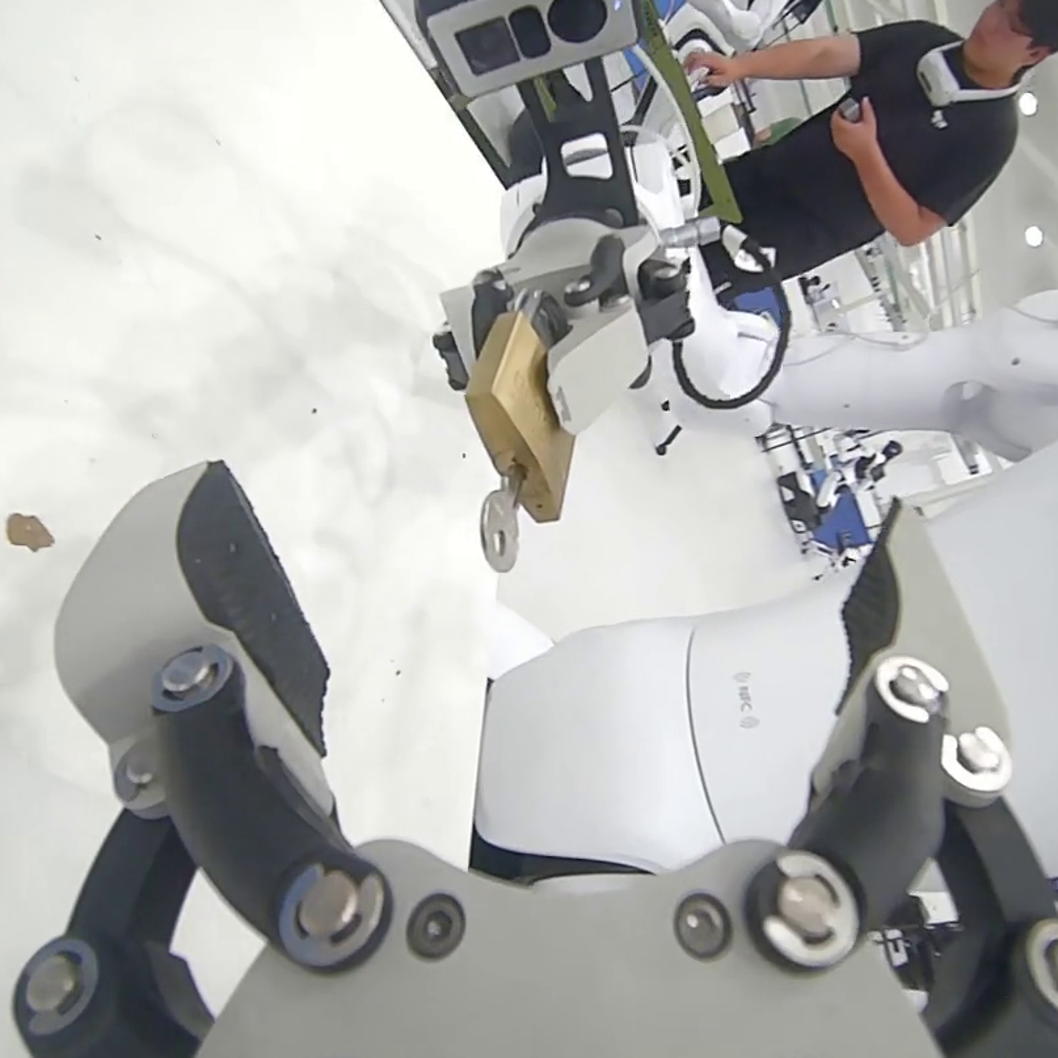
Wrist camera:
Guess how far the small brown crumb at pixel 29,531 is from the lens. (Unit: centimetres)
Somewhere near 19.3 cm.
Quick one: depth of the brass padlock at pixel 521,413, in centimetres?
The camera is 14.6 cm from the brass padlock at pixel 521,413.
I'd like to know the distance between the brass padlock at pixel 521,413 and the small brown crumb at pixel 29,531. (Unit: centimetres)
I'd say 17.4 cm.
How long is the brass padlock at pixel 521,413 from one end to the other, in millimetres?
I'd guess 50 mm.
